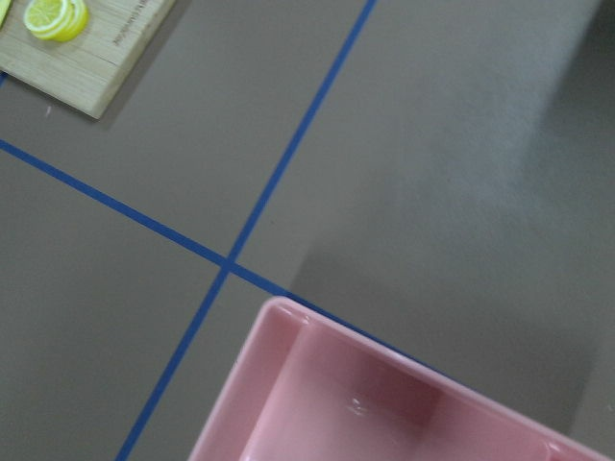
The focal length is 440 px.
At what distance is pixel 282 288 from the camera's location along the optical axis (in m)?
0.431

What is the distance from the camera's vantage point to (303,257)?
0.436 metres

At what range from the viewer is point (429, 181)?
1.426 ft

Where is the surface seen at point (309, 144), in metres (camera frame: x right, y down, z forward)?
(0.001, -0.089, 0.468)

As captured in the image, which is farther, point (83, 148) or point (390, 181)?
point (83, 148)

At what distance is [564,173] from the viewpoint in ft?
1.356

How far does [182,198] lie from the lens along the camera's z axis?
0.478 meters

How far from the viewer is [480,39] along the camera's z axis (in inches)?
18.35

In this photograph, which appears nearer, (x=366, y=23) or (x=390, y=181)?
(x=390, y=181)

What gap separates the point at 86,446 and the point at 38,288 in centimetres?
17.3

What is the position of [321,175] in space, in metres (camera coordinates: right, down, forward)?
(0.013, -0.055, 0.456)

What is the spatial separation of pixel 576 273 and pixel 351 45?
0.323m

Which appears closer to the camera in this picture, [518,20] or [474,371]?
[474,371]

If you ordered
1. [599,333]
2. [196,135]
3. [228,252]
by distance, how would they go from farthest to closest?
[196,135] > [228,252] > [599,333]

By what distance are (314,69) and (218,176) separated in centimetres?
15.9

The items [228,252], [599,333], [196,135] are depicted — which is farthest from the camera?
[196,135]

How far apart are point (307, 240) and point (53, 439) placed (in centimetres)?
31.5

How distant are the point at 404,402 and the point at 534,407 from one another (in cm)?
10.6

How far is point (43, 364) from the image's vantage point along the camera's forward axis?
454 millimetres

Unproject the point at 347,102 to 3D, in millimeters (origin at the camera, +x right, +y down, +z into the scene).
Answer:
(41, -135, 474)

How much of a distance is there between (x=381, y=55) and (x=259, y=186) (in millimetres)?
196

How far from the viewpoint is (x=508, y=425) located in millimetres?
363

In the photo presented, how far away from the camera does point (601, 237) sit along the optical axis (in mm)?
393
